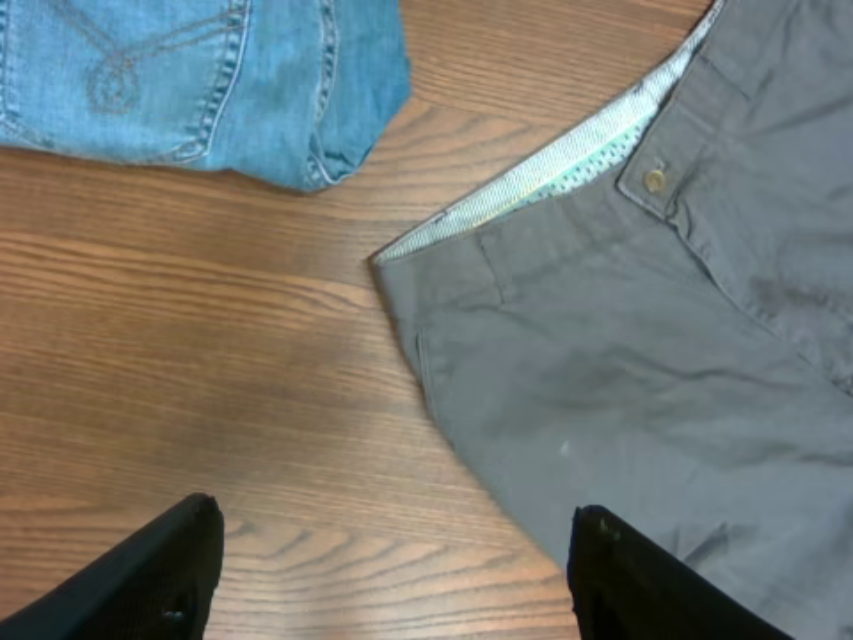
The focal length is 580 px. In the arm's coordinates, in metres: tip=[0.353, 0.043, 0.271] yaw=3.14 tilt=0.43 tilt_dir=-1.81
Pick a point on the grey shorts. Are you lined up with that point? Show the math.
Grey shorts: at (676, 303)
Going straight down, the gripper lands at: (352, 356)
Error right in the picture ≈ 0.220 m
Error up in the picture ≈ 0.035 m
Picture right, in the arm's axes = (cos(yaw), sin(yaw)) = (cos(3.14), sin(3.14)) = (-1.000, 0.002)
Picture up, in the arm's axes = (-sin(yaw), cos(yaw)) = (-0.002, -1.000)
Move = error right × picture right + error up × picture up = 0.220 × (-1.000, 0.002) + 0.035 × (-0.002, -1.000) = (-0.220, -0.035) m
Goal = tip + move = (0.353, 0.043) + (-0.220, -0.035) = (0.133, 0.008) m
Length of the move = √((-0.220)² + (-0.035)²) = 0.223 m
Lined up (within 0.02 m)? 0.223 ≥ 0.02, so no
